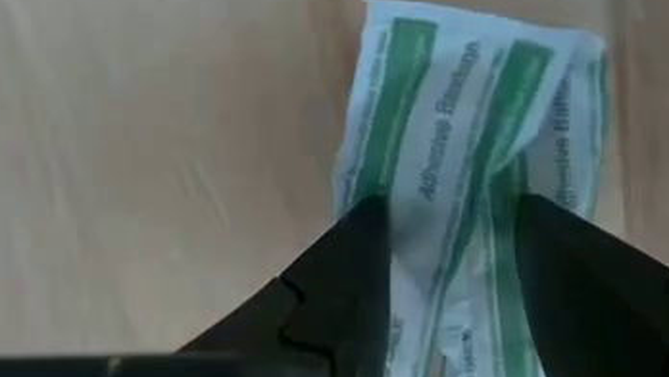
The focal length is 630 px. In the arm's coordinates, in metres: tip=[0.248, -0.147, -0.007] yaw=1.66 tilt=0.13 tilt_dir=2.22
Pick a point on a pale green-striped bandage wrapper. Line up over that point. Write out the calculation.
Pale green-striped bandage wrapper: at (471, 112)
Spot straight below the gripper: (447, 217)
Gap right in the image ≈ 0.003 m
Gap up in the image ≈ 0.021 m
Image right, in the arm's axes = (cos(yaw), sin(yaw)) = (cos(1.66), sin(1.66)) = (-0.089, 0.996)
Image up, in the arm's axes = (-sin(yaw), cos(yaw)) = (-0.996, -0.089)
Move = gap right × image right + gap up × image up = 0.003 × (-0.089, 0.996) + 0.021 × (-0.996, -0.089) = (-0.021, 0.001) m
Target = tip + move = (0.248, -0.147) + (-0.021, 0.001) = (0.227, -0.146) m
Distance to move = √((-0.021)² + 0.001²) = 0.021 m
Lined up before moving (within 0.02 m)? 0.021 ≥ 0.02, so no
